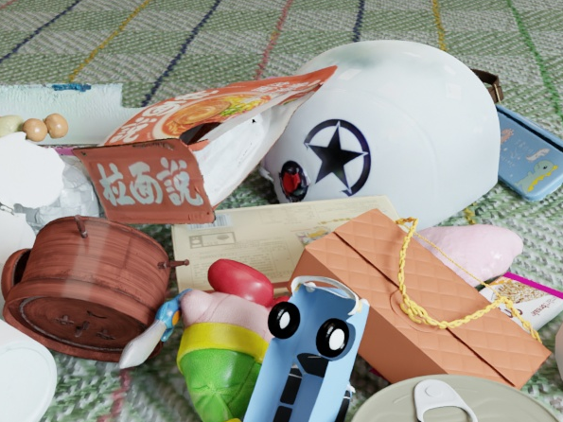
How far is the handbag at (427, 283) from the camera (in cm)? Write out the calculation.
Opposite edges: (332, 233), (521, 388)
Physical span ≈ 17.9 cm
Span in pixels = sqrt((521 - 332)^2 + (388 - 233)^2) = 244 px
Focal length ≈ 870 px
Depth = focal length * physical span / span in pixels = 870 * 17.9 / 244 = 63.8 cm
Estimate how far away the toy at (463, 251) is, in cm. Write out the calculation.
Opposite edges: (418, 241), (523, 241)
Physical span ≈ 9.2 cm
Span in pixels = 523 - 418 = 105 px
Depth = focal length * physical span / span in pixels = 870 * 9.2 / 105 = 76.2 cm
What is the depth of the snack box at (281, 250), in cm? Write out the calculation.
Opposite edges: (171, 236), (398, 217)
Physical span ≈ 19.8 cm
Span in pixels = sqrt((398 - 171)^2 + (236 - 217)^2) = 228 px
Depth = focal length * physical span / span in pixels = 870 * 19.8 / 228 = 75.6 cm
